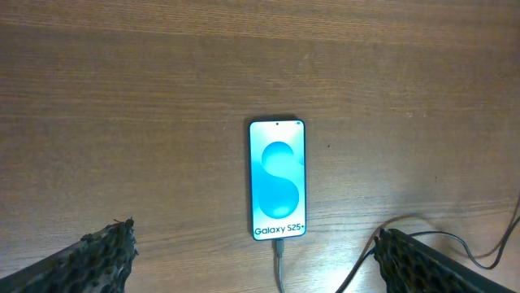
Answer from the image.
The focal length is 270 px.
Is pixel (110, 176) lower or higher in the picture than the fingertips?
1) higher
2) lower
1) higher
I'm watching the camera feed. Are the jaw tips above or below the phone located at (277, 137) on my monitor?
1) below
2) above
1) below
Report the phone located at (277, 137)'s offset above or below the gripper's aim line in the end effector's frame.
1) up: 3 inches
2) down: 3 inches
2) down: 3 inches
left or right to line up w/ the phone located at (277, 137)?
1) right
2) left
1) right
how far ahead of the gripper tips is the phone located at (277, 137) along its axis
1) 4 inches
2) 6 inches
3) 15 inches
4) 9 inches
4) 9 inches
